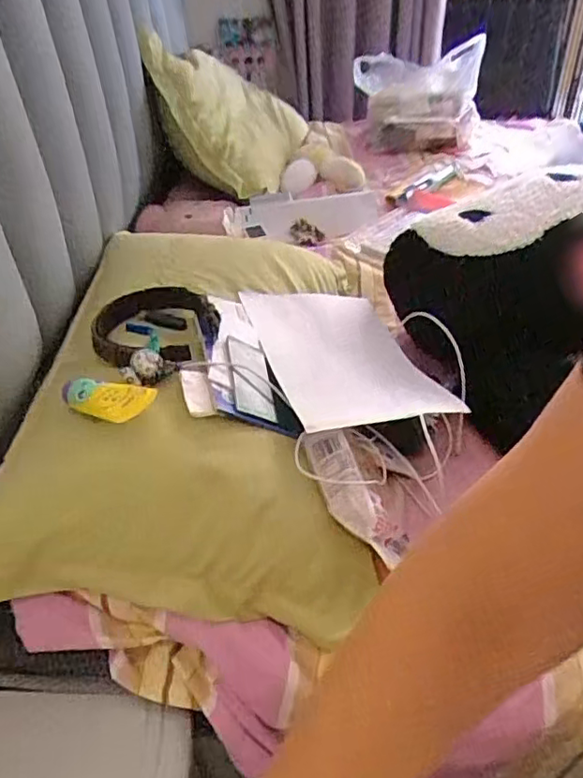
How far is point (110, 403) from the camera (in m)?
0.588
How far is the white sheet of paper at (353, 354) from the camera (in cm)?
76.5
